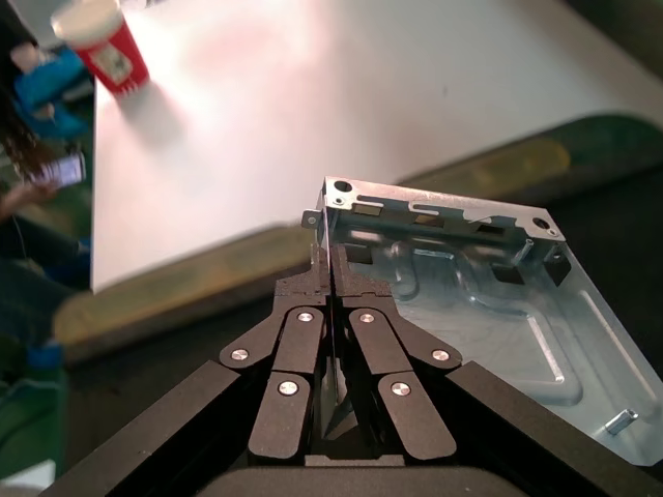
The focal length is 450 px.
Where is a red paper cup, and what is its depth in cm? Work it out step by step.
Position in the image: (89, 23)
Endpoints: (80, 56), (131, 34)
Size in the image = √((131 - 80)² + (56 - 34)²) = 56 px
Physical size ≈ 7.5 cm
Depth = focal length · physical size / size in the image = 450 · 7.5 / 56 = 60.3 cm
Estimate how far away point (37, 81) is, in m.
1.81
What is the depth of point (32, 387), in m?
1.56
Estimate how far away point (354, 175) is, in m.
0.47
